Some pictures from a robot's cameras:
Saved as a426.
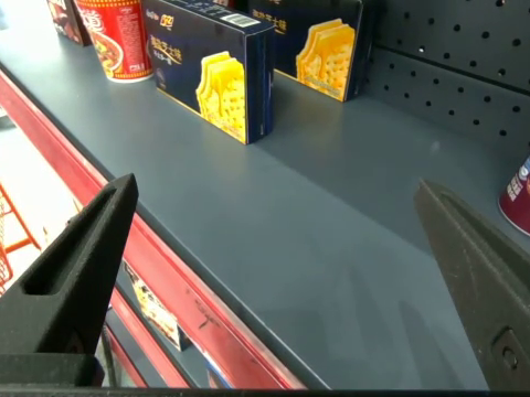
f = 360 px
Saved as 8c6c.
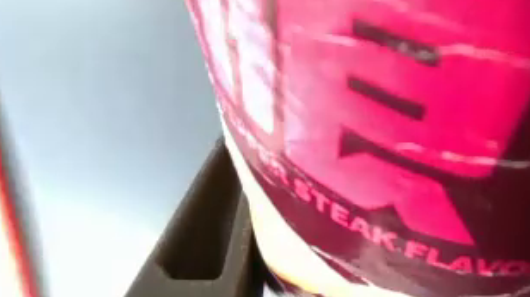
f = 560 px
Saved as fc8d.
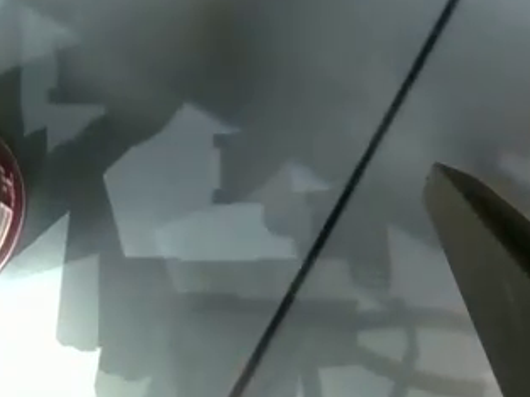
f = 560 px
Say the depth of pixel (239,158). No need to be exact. 20 cm
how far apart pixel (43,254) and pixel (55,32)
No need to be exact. 8 cm
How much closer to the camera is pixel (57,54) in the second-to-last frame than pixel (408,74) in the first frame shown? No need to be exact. 5 cm
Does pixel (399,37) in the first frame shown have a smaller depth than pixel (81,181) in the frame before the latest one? no
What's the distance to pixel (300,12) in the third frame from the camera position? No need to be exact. 21 cm
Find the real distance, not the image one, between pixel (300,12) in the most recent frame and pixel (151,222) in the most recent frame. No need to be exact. 10 cm
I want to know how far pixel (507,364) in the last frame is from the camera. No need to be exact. 10 cm
